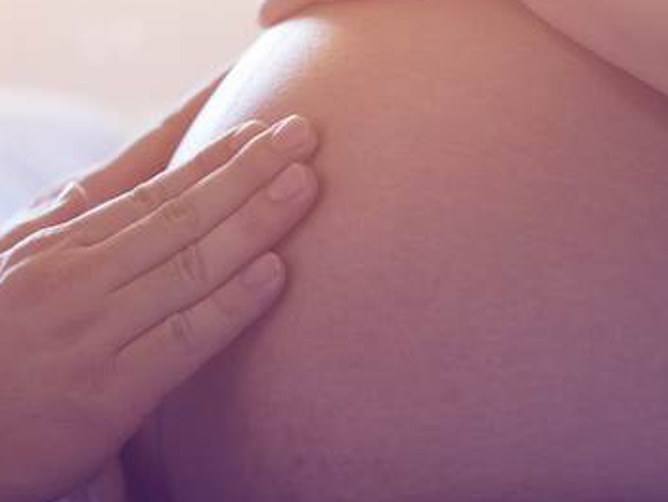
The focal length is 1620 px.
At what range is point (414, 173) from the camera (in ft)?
2.43

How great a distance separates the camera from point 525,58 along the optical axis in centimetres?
75

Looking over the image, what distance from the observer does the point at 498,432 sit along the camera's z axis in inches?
28.0

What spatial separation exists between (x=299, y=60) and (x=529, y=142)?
0.47 feet

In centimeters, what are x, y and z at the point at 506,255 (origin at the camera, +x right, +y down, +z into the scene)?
(7, 0, 72)

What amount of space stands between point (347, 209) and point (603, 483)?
166 millimetres

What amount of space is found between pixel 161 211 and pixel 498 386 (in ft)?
0.61

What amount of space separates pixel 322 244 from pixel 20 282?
15cm

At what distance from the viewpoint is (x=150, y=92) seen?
2284 mm

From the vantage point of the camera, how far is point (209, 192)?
2.50 feet

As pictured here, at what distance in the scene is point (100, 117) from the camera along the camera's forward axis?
187cm

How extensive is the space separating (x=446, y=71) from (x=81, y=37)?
156 centimetres

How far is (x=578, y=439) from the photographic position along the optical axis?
71 centimetres

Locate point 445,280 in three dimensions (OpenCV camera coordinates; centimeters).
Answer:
(5, 1, 72)

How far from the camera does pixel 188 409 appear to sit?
80 centimetres

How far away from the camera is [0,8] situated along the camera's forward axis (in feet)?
7.18

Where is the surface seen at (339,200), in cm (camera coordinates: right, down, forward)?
(0, -2, 76)

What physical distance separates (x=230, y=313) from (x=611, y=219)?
176mm
